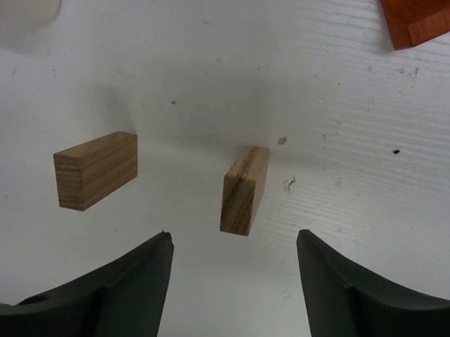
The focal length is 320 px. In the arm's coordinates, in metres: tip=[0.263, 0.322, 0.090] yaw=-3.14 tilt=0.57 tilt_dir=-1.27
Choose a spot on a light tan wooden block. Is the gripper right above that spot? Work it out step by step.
Light tan wooden block: at (92, 169)
Going straight down, the gripper lands at: (236, 232)
Offset right in the picture ≈ -0.079 m
Offset up in the picture ≈ 0.026 m
Picture right, in the arm's axes = (cos(yaw), sin(yaw)) = (cos(-3.14), sin(-3.14)) = (-1.000, -0.002)
Picture up, in the arm's axes = (-sin(yaw), cos(yaw)) = (0.002, -1.000)
Move = offset right × picture right + offset up × picture up = -0.079 × (-1.000, -0.002) + 0.026 × (0.002, -1.000) = (0.079, -0.026) m
Goal = tip + move = (0.263, 0.322) + (0.079, -0.026) = (0.342, 0.296) m
Distance to move = √(0.079² + (-0.026)²) = 0.083 m
Lined up (within 0.02 m)? 0.083 ≥ 0.02, so no
